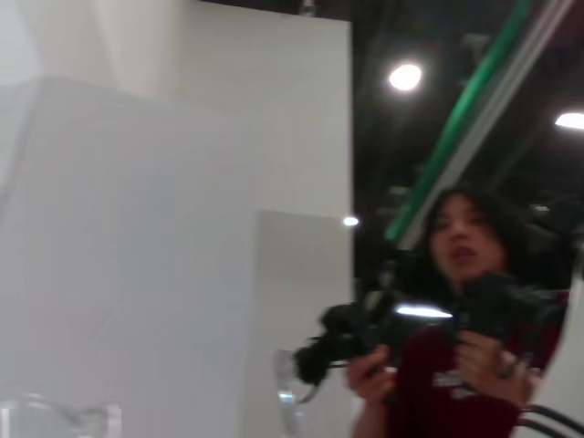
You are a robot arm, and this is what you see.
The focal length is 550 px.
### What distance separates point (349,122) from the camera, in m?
2.246

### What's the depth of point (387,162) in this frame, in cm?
466.9

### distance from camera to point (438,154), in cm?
388.2

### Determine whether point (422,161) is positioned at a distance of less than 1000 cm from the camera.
yes

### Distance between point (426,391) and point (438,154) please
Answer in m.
3.020

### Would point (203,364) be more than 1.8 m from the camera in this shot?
no

